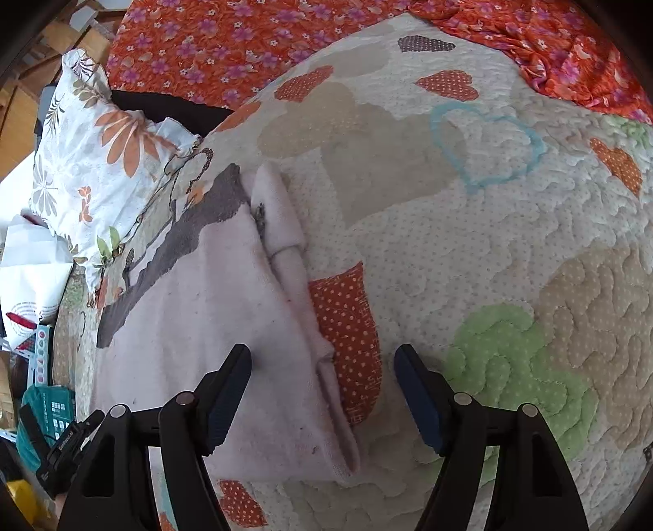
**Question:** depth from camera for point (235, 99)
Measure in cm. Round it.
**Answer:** Somewhere near 35 cm.

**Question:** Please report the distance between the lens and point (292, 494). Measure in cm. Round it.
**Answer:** About 11 cm from the camera.

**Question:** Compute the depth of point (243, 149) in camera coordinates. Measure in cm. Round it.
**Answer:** Somewhere near 25 cm.

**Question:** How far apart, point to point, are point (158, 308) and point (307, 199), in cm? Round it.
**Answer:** Estimated: 15 cm.

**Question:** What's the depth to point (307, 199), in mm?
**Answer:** Close to 183 mm.

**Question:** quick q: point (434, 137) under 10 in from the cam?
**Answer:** yes

